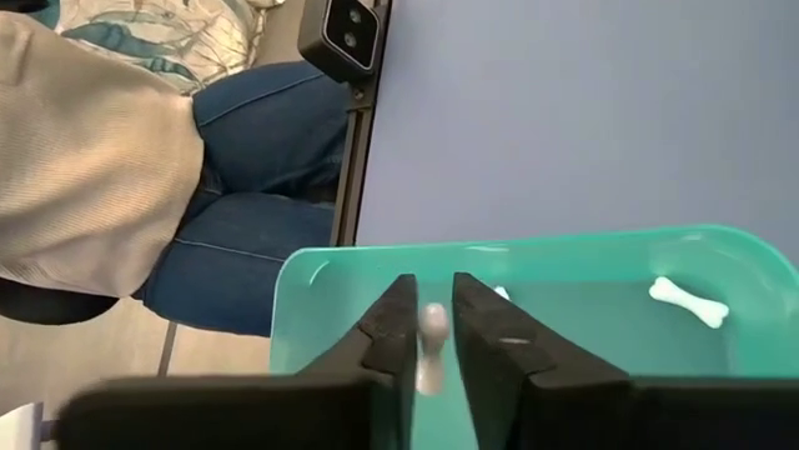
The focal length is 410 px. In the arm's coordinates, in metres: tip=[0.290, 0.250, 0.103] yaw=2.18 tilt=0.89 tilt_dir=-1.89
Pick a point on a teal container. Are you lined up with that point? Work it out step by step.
Teal container: pixel (548, 294)
Spot straight below the gripper: (552, 320)
Gap right in the image ≈ 0.000 m
Gap up in the image ≈ 0.012 m
Image right, in the arm's axes = (cos(yaw), sin(yaw)) = (cos(2.18), sin(2.18)) = (-0.572, 0.820)
Image up, in the arm's axes = (-sin(yaw), cos(yaw)) = (-0.820, -0.572)
Move = gap right × image right + gap up × image up = 0.000 × (-0.572, 0.820) + 0.012 × (-0.820, -0.572) = (-0.010, -0.007) m
Goal = tip + move = (0.290, 0.250) + (-0.010, -0.007) = (0.280, 0.243) m
Length of the move = √((-0.010)² + (-0.007)²) = 0.012 m
Lined up (within 0.02 m)? 0.012 < 0.02, so yes
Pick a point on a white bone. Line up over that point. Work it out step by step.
White bone: pixel (687, 301)
Spot straight below the gripper: (552, 320)
Gap right in the image ≈ 0.053 m
Gap up in the image ≈ 0.004 m
Image right, in the arm's axes = (cos(yaw), sin(yaw)) = (cos(2.18), sin(2.18)) = (-0.572, 0.820)
Image up, in the arm's axes = (-sin(yaw), cos(yaw)) = (-0.820, -0.572)
Move = gap right × image right + gap up × image up = 0.053 × (-0.572, 0.820) + 0.004 × (-0.820, -0.572) = (-0.034, 0.041) m
Goal = tip + move = (0.290, 0.250) + (-0.034, 0.041) = (0.256, 0.291) m
Length of the move = √((-0.034)² + 0.041²) = 0.053 m
Lined up already (within 0.02 m)? 0.053 ≥ 0.02, so no
